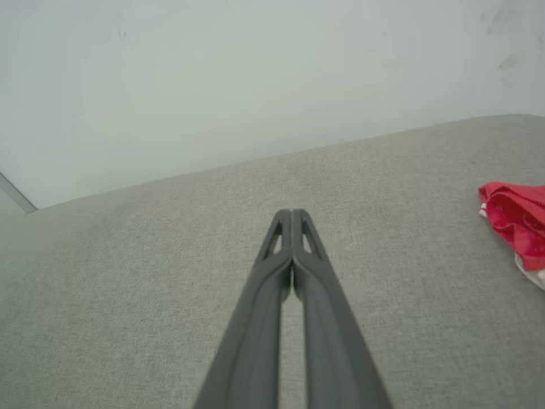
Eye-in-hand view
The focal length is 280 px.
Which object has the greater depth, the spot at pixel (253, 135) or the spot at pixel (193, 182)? Depth comparison of the spot at pixel (253, 135) and the spot at pixel (193, 182): the farther is the spot at pixel (253, 135).
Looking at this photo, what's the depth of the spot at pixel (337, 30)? In camera coordinates, the spot at pixel (337, 30) has a depth of 51.8 centimetres.
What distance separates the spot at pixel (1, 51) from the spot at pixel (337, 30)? Measured point to point, the spot at pixel (1, 51) and the spot at pixel (337, 30) are 76.9 centimetres apart.
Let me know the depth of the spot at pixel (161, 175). From the viewpoint of this photo, the spot at pixel (161, 175) is 80.9 centimetres away.
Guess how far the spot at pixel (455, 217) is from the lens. From the lens, the spot at pixel (455, 217) is about 26.3 centimetres away.
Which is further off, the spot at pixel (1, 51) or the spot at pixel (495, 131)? Given the spot at pixel (1, 51) and the spot at pixel (495, 131), the farther one from the lens is the spot at pixel (1, 51).
